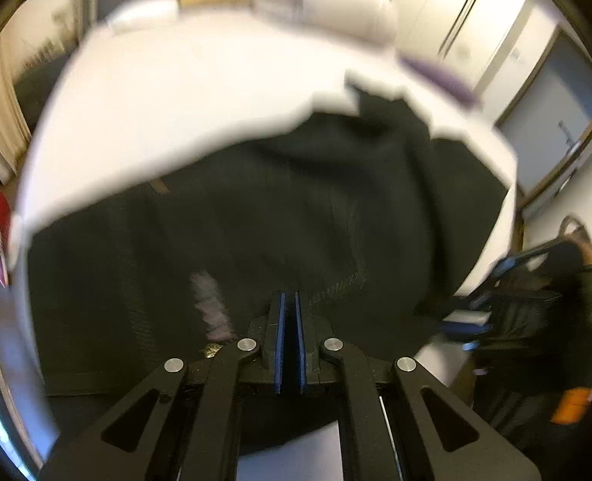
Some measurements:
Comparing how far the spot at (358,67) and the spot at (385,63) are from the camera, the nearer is the spot at (358,67).
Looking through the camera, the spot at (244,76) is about 29.7 cm away.
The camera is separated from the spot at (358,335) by 13.1 cm.
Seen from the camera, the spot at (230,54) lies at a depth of 34.5 cm.
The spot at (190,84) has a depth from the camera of 26.0 cm.
